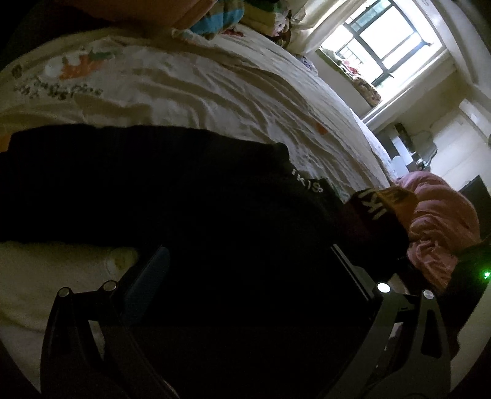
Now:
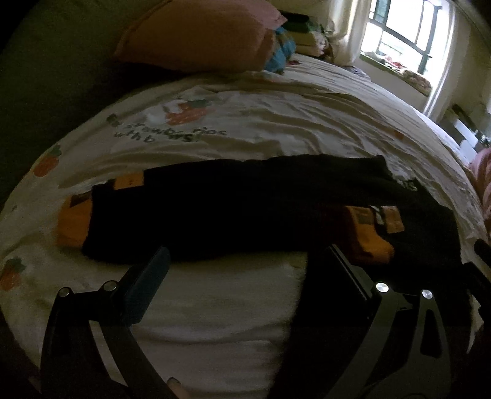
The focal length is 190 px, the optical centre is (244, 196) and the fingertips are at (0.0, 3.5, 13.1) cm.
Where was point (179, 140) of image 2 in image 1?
[56, 98]
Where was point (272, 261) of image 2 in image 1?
[94, 255]
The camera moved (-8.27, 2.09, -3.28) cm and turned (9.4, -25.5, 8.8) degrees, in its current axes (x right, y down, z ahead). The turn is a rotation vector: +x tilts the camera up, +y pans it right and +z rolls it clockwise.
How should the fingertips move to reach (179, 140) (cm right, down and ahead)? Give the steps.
In image 1: (56, 98)
Lens distortion: too large to triangulate
Depth by eye ~ 26.9 cm
Right of the camera ~ -9.9 cm
Down from the camera ~ -8.5 cm
From the fingertips = (right, down, depth) - fingertips = (-9.9, -8.5, 26.9) - (0.0, 3.5, 13.1) = (-9.9, -12.0, 13.8) cm
Between the fingers? no
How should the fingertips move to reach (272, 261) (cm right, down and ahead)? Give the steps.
In image 1: (94, 255)
Lens distortion: too large to triangulate
Depth by eye ~ 17.6 cm
Right of the camera ~ 2.7 cm
Down from the camera ~ 6.3 cm
From the fingertips = (right, down, depth) - fingertips = (2.7, 6.3, 17.6) - (0.0, 3.5, 13.1) = (2.7, 2.8, 4.5) cm
Between the fingers? no
